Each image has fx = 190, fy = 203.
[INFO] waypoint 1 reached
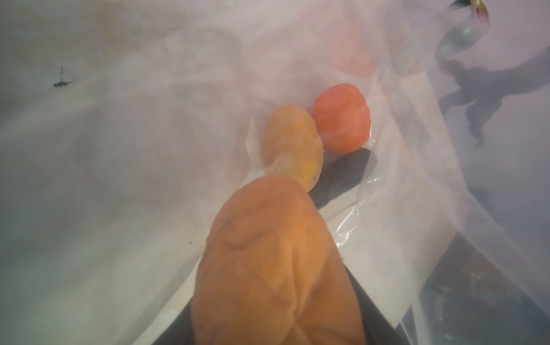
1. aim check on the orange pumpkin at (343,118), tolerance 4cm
Nope
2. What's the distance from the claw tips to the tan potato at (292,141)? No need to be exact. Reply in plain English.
The distance from the fingertips to the tan potato at (292,141) is 12cm.
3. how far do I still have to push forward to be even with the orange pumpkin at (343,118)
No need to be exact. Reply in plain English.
The forward offset of the orange pumpkin at (343,118) from the gripper's fingertips along the approach axis is 15cm.
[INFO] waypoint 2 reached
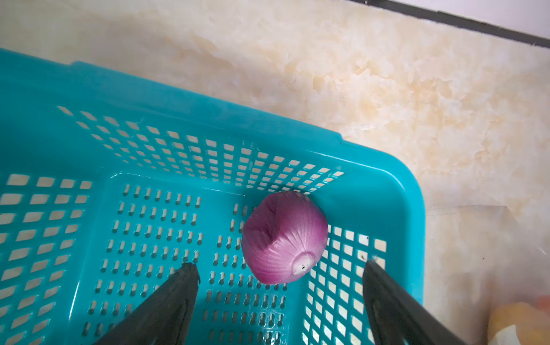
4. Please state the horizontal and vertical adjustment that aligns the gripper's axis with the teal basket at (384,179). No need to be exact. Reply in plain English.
To line the gripper up with the teal basket at (384,179), it should move 7cm to the right and 2cm up.
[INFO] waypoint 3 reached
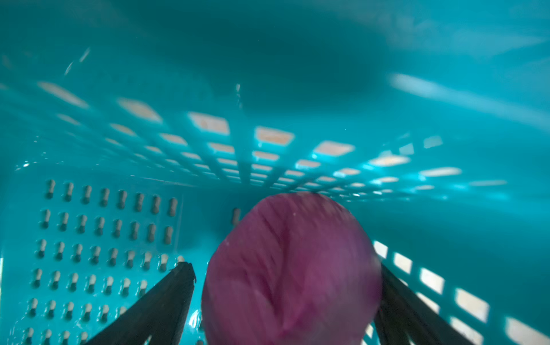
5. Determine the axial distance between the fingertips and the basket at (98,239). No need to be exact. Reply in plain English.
The gripper's remaining advance to be level with the basket at (98,239) is 2cm.
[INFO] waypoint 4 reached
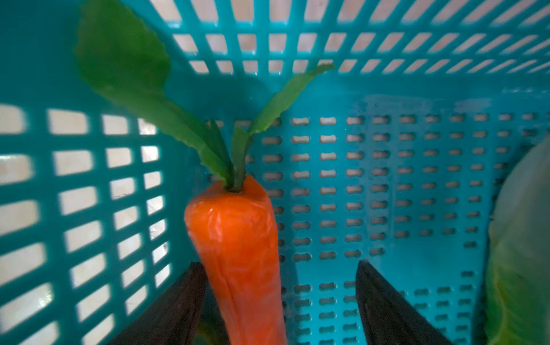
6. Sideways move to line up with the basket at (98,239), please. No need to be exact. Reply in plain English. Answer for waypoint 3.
Measured left/right from the fingertips, the basket at (98,239) sits 10cm to the left.
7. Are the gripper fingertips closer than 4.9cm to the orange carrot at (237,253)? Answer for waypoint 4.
Yep
